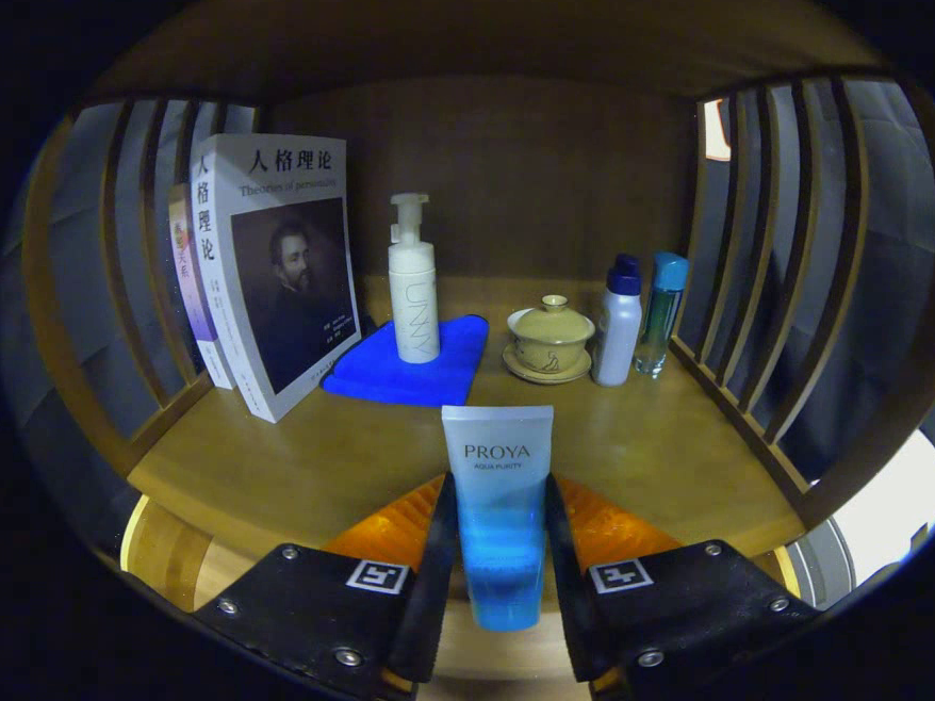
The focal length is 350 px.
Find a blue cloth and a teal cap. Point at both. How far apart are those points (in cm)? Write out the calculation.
Blue cloth: pixel (374, 377), depth ≈ 29.2 cm
Teal cap: pixel (672, 265), depth ≈ 28.8 cm
Difference in the image plane ≈ 29.3 cm
Depth difference = 29.2 - 28.8 = 0.4 cm
Distance = sqrt(difference in the image plane^2 + depth difference^2) = sqrt(29.3^2 + 0.4^2) = 29.3 cm
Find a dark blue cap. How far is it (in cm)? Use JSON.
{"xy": [624, 276], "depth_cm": 27.9}
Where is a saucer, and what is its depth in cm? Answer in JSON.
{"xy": [568, 374], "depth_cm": 31.6}
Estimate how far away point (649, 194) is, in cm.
35.2
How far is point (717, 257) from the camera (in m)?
0.314
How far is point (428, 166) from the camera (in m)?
0.342
